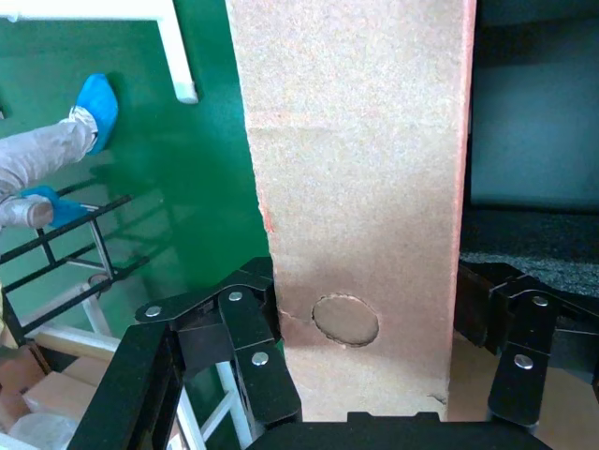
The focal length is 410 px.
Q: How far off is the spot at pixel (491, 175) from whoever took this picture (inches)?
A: roughly 15.3 inches
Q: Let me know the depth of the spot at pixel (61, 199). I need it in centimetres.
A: roughly 177.1 centimetres
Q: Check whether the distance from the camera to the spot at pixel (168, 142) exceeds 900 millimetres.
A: yep
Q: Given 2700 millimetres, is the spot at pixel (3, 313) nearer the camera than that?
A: yep
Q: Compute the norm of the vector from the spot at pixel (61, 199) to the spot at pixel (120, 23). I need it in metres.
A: roughly 0.842 metres
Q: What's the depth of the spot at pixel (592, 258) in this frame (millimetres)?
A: roughly 298 millimetres
